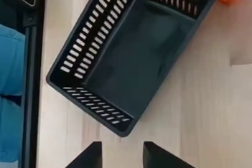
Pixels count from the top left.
Ignoring sideways offset, the black basket at (131,52) is ahead of the fingertips along the approach axis by 188 mm.
In the end effector frame, the vertical misalignment between the approach axis and the black basket at (131,52) is 27 mm up.
With the gripper as reference, the black basket at (131,52) sits to the right.
